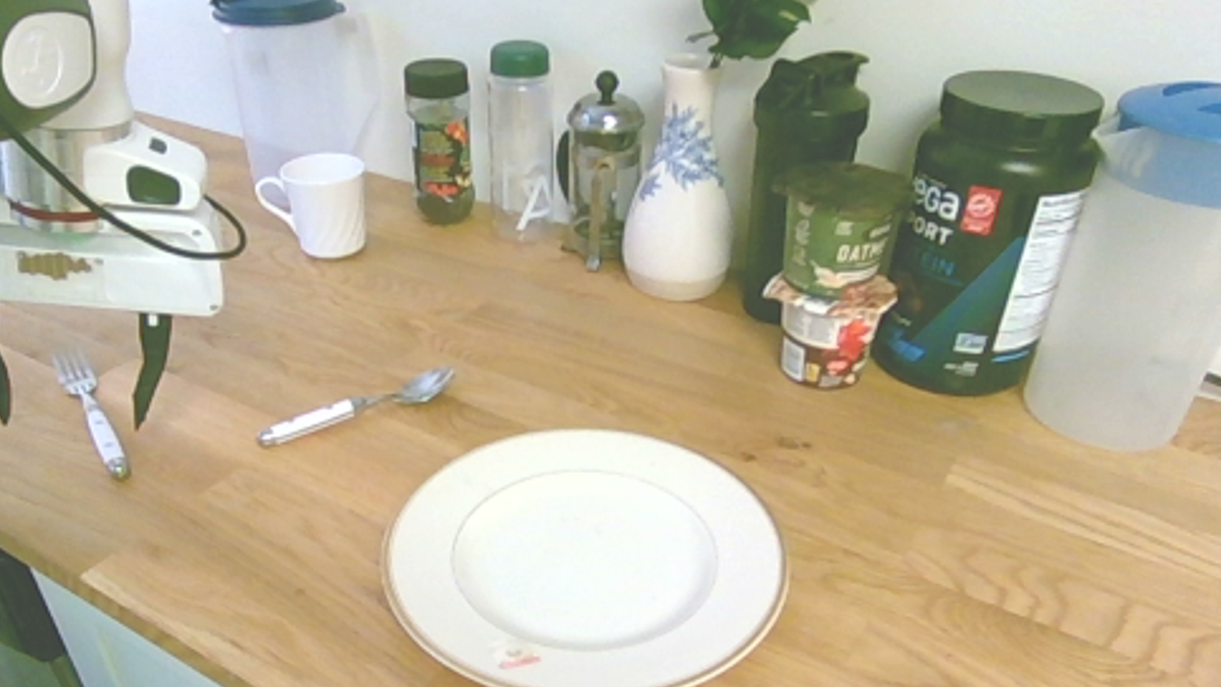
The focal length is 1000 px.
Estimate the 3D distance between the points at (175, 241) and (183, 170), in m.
0.05
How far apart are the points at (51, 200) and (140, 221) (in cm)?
5.1
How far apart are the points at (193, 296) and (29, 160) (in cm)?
12.7
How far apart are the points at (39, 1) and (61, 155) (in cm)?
11.2
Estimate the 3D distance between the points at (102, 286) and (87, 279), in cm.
1.0
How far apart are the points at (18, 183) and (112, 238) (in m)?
0.07
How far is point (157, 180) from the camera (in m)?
0.60
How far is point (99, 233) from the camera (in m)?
0.63
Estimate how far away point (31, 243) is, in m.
0.62
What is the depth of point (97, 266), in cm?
64.0
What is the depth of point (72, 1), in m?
0.50
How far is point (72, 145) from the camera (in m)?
0.58
